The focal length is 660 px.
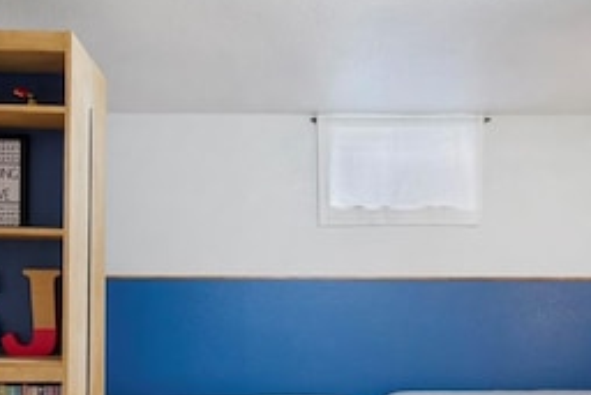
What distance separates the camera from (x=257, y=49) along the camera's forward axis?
2.91 metres

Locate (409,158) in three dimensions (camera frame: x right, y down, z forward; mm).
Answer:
(670, -214, 4006)

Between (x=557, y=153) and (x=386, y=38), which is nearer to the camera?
(x=386, y=38)

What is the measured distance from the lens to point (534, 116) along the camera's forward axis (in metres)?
4.12

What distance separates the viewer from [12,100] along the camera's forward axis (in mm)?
2415

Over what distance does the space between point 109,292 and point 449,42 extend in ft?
7.43

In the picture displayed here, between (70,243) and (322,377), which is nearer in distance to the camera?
(70,243)

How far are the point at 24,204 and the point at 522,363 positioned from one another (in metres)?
2.99

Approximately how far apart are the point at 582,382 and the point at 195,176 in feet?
8.58

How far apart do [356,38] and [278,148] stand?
4.21 ft

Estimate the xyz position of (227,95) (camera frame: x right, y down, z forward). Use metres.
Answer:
(-0.37, -0.53, 3.58)

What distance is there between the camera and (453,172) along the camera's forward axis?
4026 millimetres

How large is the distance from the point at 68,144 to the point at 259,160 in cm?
192

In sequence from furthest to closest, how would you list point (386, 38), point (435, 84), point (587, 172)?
1. point (587, 172)
2. point (435, 84)
3. point (386, 38)

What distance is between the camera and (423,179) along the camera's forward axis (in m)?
4.00

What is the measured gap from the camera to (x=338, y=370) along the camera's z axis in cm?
380

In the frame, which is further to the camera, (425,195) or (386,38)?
(425,195)

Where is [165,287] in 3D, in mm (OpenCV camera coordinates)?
(-771, 537, 3776)

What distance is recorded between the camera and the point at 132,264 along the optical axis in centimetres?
380

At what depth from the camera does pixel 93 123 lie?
95.8 inches

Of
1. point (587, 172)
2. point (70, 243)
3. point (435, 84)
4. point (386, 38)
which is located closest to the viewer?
point (70, 243)

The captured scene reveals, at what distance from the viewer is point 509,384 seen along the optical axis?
3.89m

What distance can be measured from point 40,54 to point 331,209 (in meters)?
2.09
